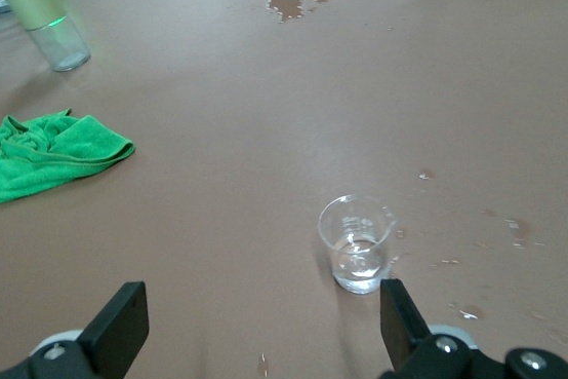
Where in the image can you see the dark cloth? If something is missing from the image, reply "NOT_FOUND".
NOT_FOUND
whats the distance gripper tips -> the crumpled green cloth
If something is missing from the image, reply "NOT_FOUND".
41.3 centimeters
